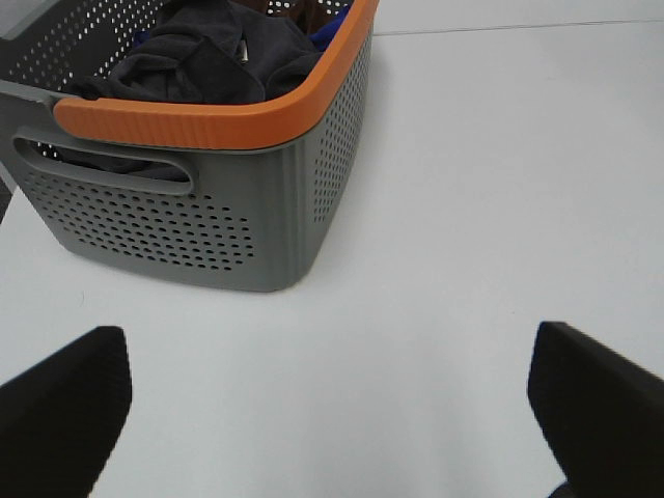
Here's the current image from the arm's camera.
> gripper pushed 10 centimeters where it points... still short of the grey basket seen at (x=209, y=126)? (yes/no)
Yes
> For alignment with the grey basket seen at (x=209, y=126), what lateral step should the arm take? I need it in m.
Roughly 0.061 meters to the left.
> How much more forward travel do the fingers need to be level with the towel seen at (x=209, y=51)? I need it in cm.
Estimated 38.2 centimeters.
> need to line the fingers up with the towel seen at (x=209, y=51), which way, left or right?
That's left.
